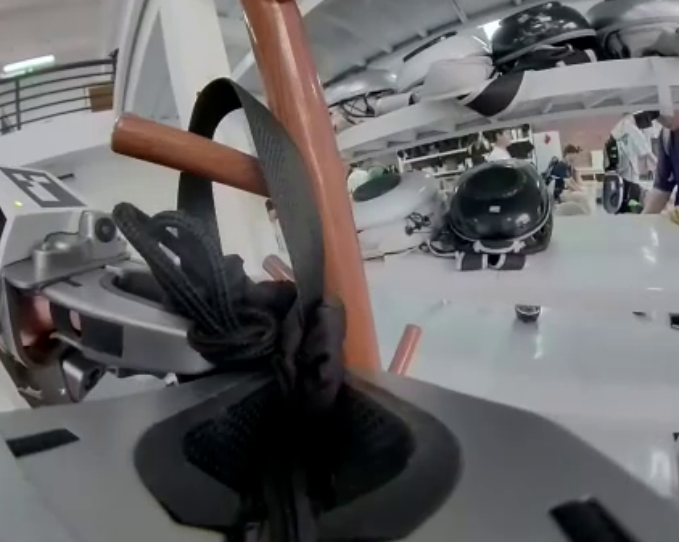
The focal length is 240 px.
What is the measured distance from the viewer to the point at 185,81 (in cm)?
83.6

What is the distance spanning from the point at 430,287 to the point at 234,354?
654 mm

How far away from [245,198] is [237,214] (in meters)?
0.10

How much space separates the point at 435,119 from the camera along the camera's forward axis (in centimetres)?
47.7

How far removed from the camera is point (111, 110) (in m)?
2.02

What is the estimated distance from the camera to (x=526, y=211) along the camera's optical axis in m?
0.59

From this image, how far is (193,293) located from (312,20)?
0.91 m

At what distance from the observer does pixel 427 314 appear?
4.037 feet

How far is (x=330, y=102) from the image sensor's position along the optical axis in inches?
27.34

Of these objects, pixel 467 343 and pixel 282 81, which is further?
pixel 467 343

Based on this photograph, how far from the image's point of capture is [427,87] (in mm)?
417

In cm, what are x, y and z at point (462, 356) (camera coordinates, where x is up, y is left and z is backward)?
(-33.3, -48.0, -91.5)

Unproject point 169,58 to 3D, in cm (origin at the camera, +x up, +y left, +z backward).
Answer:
(116.8, 90.2, -84.6)

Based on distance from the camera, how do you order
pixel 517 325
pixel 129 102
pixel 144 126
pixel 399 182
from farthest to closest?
pixel 129 102 > pixel 517 325 > pixel 399 182 > pixel 144 126

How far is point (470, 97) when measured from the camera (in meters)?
0.37

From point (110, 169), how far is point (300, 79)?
474.3 cm

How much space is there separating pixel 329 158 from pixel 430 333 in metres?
1.11

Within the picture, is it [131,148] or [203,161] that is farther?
[203,161]

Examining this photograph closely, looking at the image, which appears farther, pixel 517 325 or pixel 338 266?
pixel 517 325

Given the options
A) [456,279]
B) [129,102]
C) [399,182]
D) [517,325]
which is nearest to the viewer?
[456,279]

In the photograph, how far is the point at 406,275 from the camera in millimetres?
763

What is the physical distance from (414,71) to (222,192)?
1.00 meters

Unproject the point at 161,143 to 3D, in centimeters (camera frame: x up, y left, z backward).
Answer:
(5.7, 7.9, -8.3)
